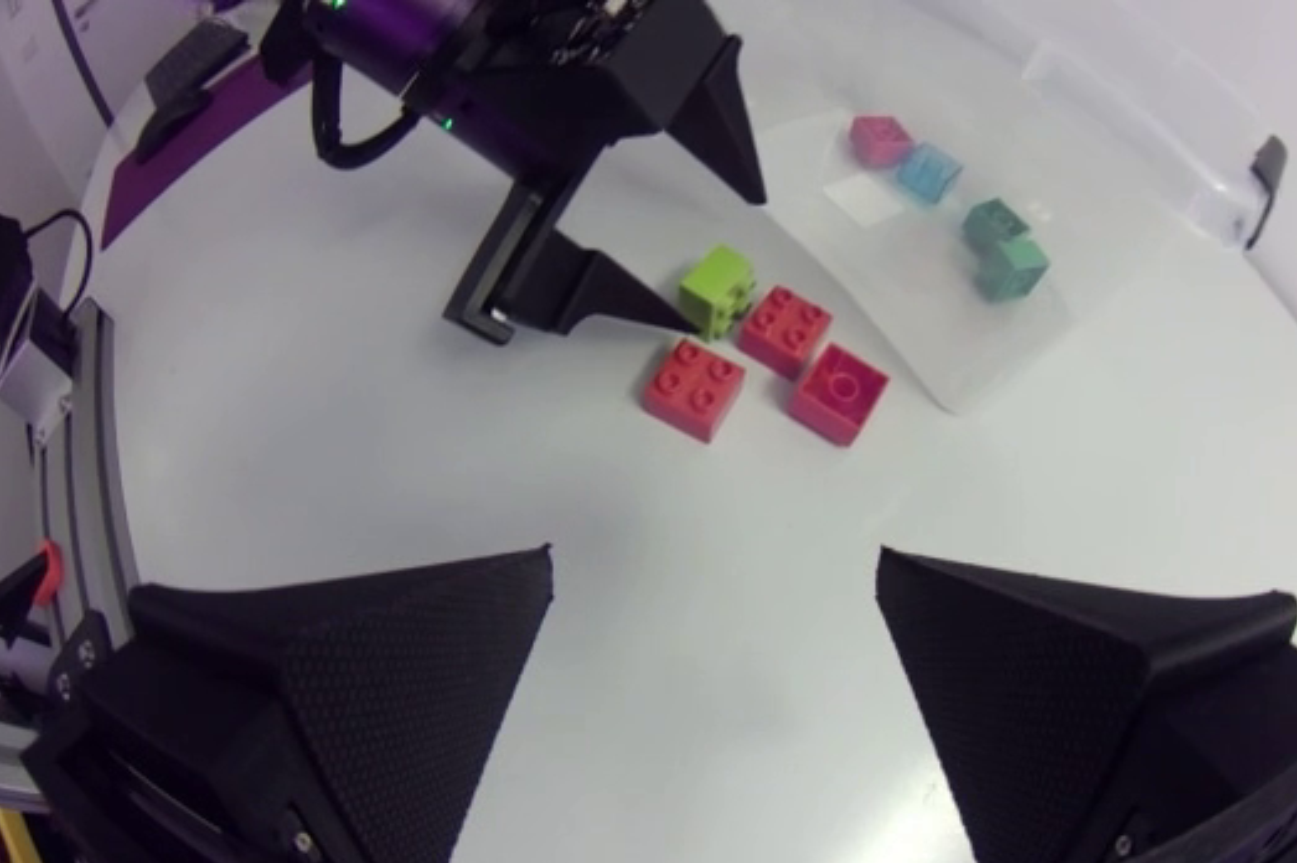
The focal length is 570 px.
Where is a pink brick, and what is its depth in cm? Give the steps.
Location: (839, 388)
Endpoints: (807, 376), (868, 414)
Apparent size = √((868 - 807)² + (414 - 376)²) = 72 px
Actual size ≈ 3.2 cm
Distance = focal length · actual size / apparent size = 570 · 3.2 / 72 = 25.3 cm
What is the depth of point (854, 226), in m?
0.312
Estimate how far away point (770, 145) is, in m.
0.341
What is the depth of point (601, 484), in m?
0.232
